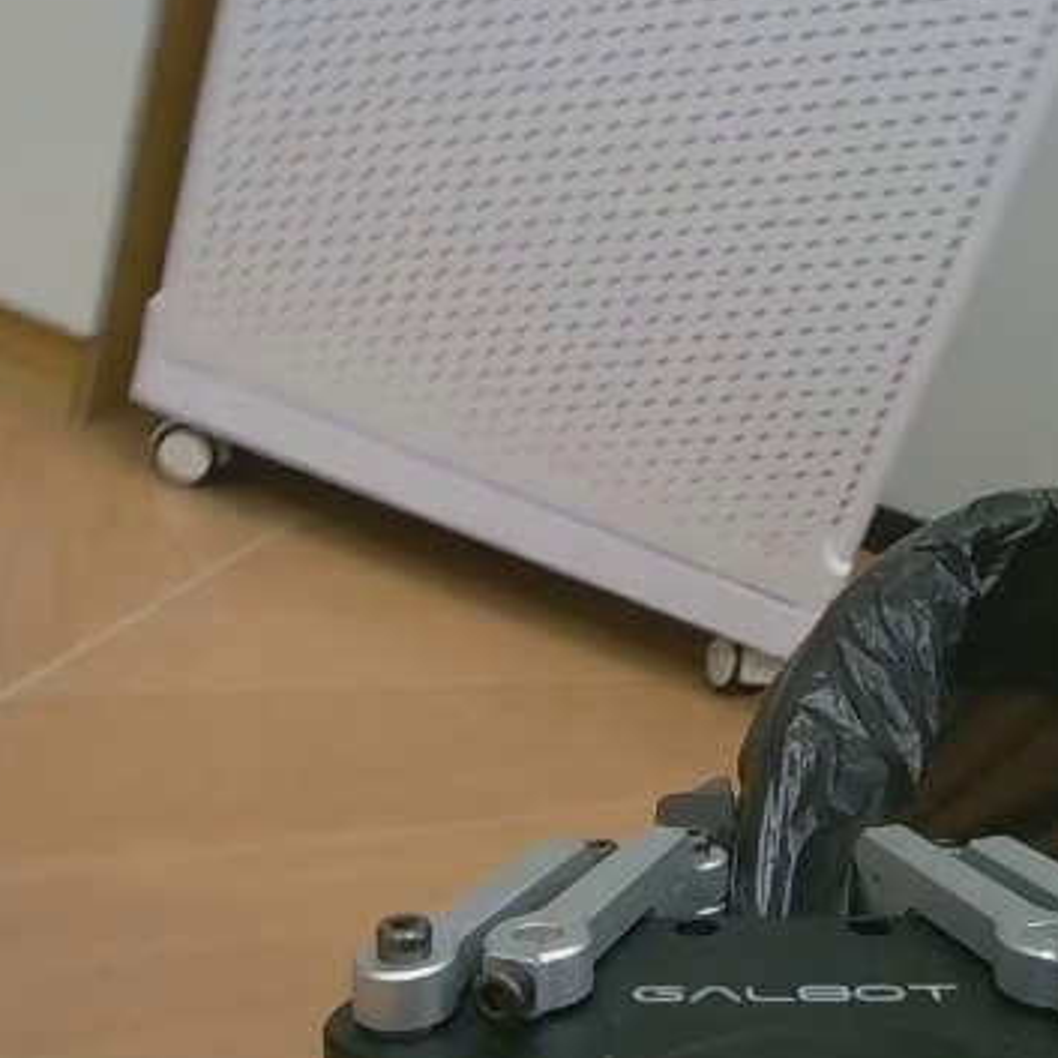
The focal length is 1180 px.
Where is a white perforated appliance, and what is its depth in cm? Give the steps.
Location: (615, 130)
Endpoints: (221, 10), (985, 236)
Size in the image = √((985 − 221)² + (236 − 10)²) = 797 px
Actual size ≈ 54.3 cm
Distance from the camera = focal length × actual size ÷ size in the image = 1180 × 54.3 ÷ 797 = 80.4 cm
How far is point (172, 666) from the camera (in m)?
0.71
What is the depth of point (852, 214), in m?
0.78
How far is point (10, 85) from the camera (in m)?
0.87
